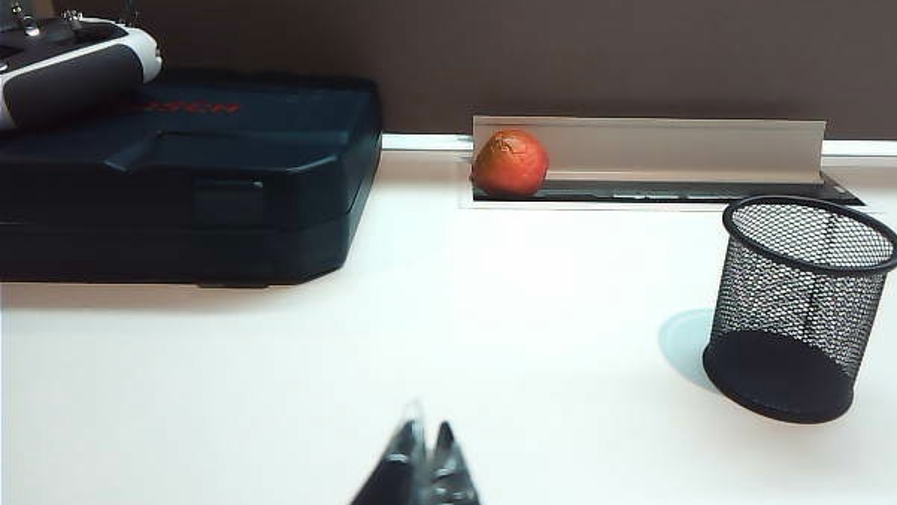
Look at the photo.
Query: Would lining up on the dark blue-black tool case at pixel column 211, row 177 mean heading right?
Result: No
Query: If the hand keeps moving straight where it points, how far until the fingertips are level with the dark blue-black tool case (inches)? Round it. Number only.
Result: 13
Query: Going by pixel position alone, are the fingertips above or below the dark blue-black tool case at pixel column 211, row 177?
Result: Below
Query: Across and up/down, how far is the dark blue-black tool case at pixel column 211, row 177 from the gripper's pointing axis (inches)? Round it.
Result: 7 left; 5 down
